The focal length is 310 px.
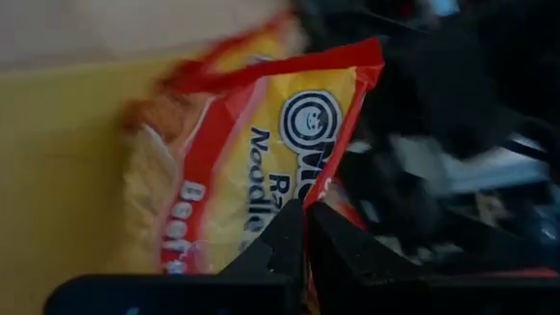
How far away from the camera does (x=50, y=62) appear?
0.174 meters

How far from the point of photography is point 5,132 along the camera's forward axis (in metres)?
0.149

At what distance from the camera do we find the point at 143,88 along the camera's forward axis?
0.221m

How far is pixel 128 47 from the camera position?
219 millimetres

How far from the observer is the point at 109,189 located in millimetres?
183

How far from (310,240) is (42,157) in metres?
0.149

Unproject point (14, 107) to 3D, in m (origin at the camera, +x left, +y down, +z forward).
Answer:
(0.133, -0.025, 0.155)

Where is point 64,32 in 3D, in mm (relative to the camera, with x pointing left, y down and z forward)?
(129, -74, 185)

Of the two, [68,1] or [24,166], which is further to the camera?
[68,1]

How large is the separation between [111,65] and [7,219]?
0.110 metres

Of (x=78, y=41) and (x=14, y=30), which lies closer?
(x=14, y=30)

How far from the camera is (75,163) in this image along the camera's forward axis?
17.2 centimetres

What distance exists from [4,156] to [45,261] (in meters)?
0.054

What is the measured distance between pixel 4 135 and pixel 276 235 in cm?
15.4

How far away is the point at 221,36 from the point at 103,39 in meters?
0.129

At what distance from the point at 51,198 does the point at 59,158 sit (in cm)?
2.2

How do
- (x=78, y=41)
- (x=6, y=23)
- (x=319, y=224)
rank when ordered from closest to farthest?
1. (x=319, y=224)
2. (x=6, y=23)
3. (x=78, y=41)

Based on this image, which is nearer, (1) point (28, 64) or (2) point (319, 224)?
(2) point (319, 224)

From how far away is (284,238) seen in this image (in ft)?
0.241

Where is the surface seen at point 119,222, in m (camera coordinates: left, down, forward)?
(0.095, 0.038, 0.183)

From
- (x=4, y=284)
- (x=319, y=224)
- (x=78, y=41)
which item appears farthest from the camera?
(x=78, y=41)

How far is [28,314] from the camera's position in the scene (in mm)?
139

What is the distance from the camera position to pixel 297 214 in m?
0.090
